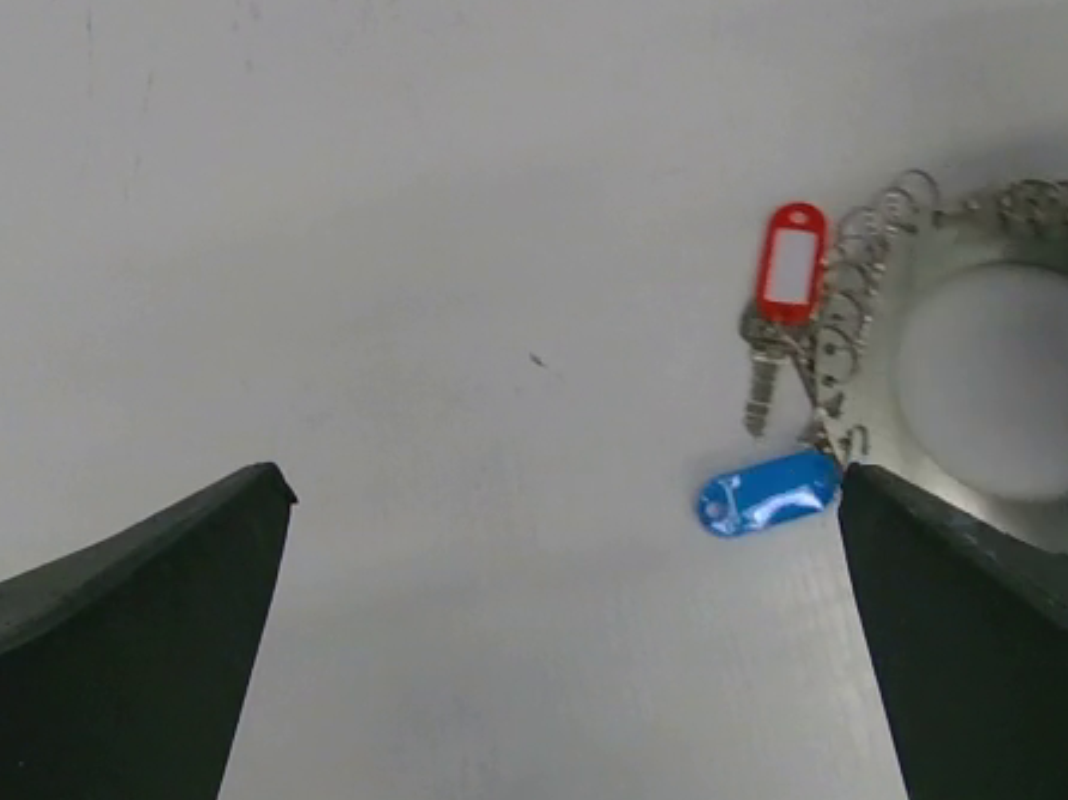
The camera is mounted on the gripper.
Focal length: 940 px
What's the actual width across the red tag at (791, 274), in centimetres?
2.1 centimetres
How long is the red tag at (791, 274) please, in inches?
1.8 inches
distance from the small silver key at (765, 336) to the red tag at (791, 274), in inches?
1.0 inches
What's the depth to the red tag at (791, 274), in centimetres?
34.1 centimetres
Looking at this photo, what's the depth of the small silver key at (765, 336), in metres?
0.336 metres
